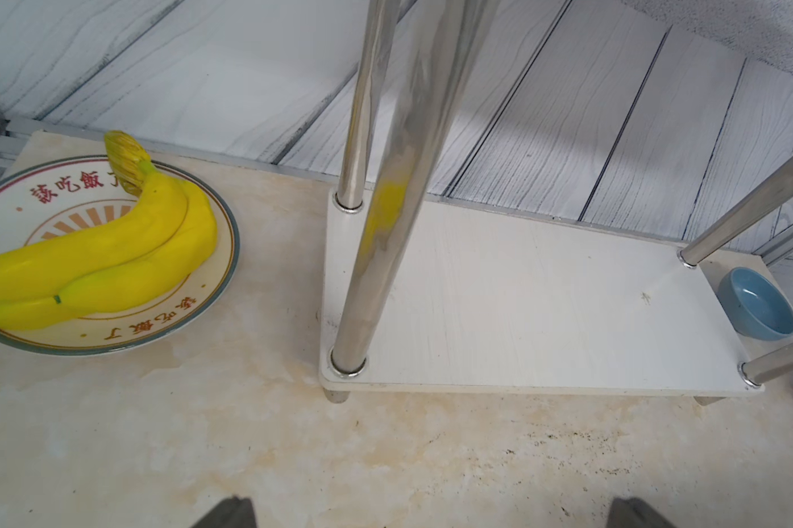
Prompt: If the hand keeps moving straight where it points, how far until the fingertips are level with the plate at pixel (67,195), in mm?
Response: The plate at pixel (67,195): 279 millimetres.

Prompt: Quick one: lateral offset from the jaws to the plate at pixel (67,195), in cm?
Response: From here, 31.5 centimetres left.

